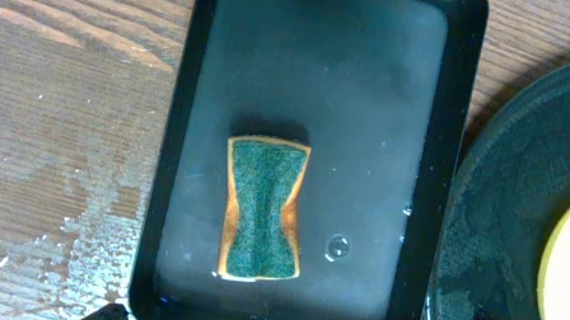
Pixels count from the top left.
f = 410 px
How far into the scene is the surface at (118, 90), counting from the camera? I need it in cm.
28.2cm
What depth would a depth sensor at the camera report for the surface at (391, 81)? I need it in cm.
31.0cm
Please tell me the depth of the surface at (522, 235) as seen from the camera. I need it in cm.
31.8cm
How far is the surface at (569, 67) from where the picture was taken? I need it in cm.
31.3cm
